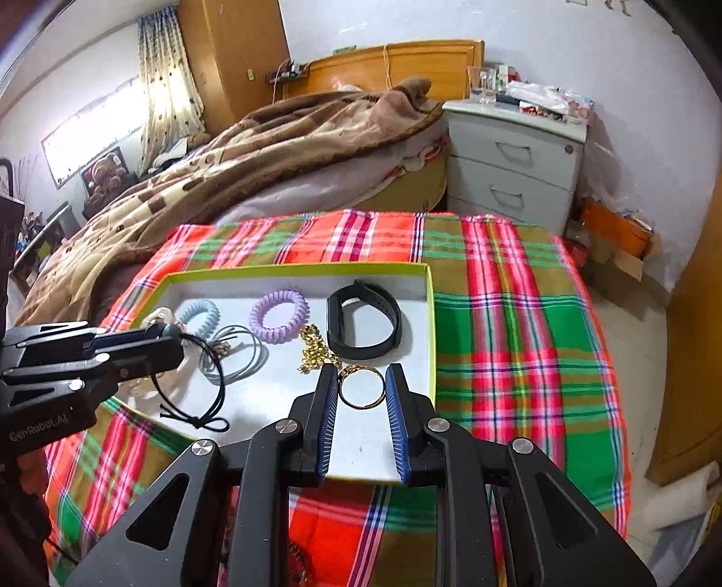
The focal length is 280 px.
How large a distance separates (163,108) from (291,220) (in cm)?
248.0

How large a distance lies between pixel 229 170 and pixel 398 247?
45.9 centimetres

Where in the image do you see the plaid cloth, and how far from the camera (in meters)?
[519, 316], 0.193 meters

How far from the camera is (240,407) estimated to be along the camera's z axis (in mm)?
174

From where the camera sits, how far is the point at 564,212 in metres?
0.56

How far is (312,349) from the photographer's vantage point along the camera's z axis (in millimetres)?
199

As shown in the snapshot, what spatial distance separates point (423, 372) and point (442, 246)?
0.449 ft

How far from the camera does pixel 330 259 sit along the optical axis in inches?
10.29

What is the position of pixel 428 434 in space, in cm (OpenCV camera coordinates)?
(2.1, 3.9, 7.4)

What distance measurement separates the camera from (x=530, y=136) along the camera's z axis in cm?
49.8

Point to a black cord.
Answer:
(211, 375)

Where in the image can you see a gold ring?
(361, 389)

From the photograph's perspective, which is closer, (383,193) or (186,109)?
(383,193)

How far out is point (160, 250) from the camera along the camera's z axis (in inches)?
14.85

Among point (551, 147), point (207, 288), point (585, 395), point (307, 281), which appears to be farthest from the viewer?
point (551, 147)

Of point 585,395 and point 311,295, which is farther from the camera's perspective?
point 311,295

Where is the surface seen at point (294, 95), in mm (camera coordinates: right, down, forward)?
(-441, -1424, 1479)

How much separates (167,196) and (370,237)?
77.2 centimetres

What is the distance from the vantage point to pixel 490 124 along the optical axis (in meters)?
0.55

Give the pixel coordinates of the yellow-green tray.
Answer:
(430, 325)

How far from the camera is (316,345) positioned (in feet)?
0.66
